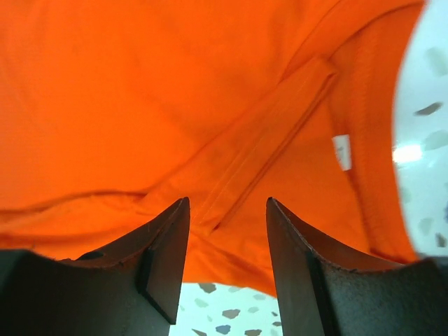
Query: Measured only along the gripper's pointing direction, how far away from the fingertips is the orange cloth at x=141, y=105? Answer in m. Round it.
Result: 0.10m
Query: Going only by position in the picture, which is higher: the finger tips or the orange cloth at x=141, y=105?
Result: The orange cloth at x=141, y=105
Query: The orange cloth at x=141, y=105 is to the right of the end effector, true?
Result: No
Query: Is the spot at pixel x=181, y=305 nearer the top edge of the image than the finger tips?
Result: No
